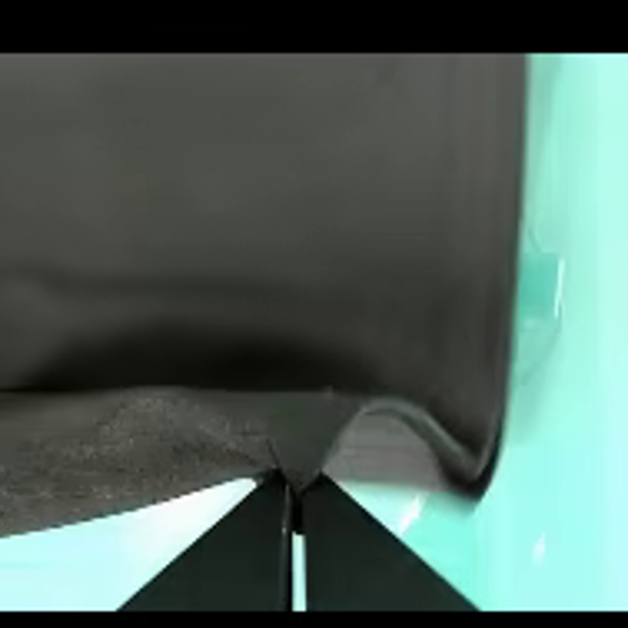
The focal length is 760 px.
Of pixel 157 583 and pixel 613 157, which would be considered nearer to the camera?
pixel 157 583

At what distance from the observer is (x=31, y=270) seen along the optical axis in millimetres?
280

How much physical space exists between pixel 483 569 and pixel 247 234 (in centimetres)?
17.1

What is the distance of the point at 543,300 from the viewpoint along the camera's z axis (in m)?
0.294

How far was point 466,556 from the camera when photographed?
31.6 cm

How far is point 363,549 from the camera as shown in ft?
0.396

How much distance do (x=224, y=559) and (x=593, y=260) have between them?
8.59 inches

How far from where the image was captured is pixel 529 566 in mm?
316

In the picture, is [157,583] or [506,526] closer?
[157,583]

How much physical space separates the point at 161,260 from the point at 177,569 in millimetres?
180

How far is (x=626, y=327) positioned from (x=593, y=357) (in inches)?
0.62

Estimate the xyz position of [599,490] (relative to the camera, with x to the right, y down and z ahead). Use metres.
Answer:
(0.113, 0.070, 0.306)

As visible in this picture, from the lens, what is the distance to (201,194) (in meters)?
0.278

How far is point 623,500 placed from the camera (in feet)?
1.002

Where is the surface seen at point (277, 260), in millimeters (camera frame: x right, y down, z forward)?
(-13, -19, 277)

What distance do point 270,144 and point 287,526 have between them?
175 millimetres

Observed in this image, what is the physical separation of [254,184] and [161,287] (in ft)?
0.165

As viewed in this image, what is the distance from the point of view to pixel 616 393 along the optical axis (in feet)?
0.979

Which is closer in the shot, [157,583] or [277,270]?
[157,583]

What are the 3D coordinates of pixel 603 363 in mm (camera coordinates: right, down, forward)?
(109, 19, 297)

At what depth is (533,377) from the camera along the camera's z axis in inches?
11.82
